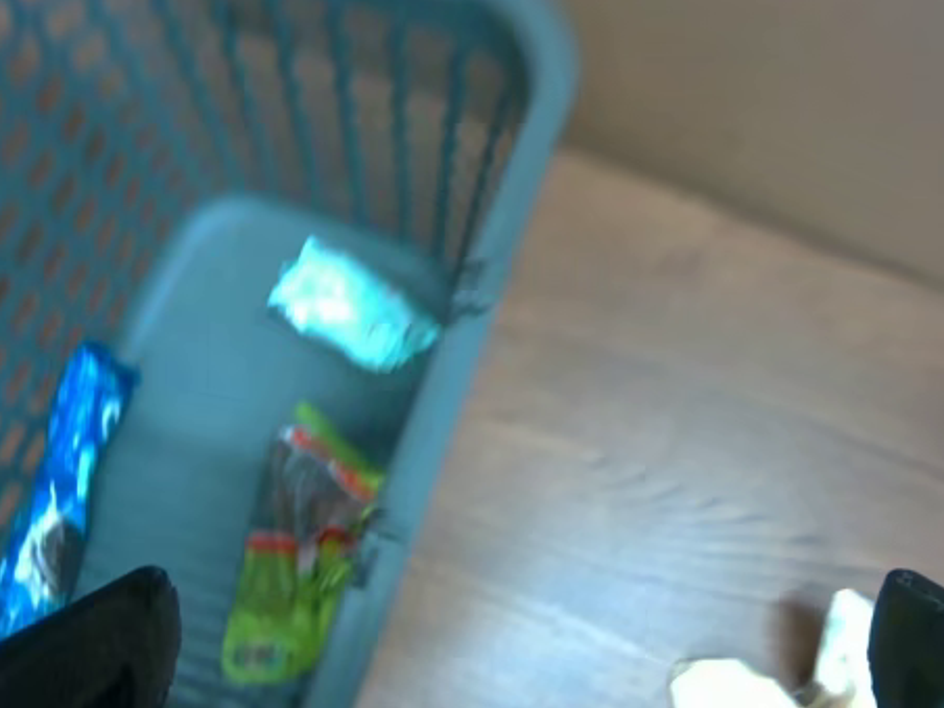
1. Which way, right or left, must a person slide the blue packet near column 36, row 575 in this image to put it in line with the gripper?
right
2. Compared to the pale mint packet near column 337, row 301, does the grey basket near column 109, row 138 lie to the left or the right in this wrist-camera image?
left
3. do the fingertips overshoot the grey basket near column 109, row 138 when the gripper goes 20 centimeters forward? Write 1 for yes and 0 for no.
0
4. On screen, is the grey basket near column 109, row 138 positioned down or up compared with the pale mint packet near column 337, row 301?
up
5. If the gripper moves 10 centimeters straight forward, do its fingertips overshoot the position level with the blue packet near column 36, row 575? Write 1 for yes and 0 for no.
0
